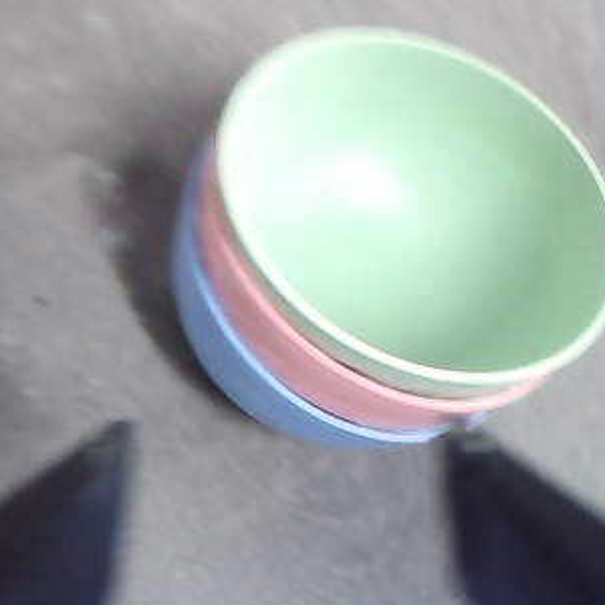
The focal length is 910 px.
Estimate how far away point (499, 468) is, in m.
0.099
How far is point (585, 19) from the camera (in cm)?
63.9
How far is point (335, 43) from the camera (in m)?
0.348
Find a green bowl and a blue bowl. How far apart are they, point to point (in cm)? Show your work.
Green bowl: at (422, 216), depth: about 41.2 cm
Blue bowl: at (234, 368), depth: about 31.9 cm
Offset in the image plane: about 9.8 cm
Depth offset = 41.2 - 31.9 = 9.3 cm
Total distance = sqrt(offset in the image plane^2 + depth offset^2) = sqrt(9.8^2 + 9.3^2) = 13.5 cm
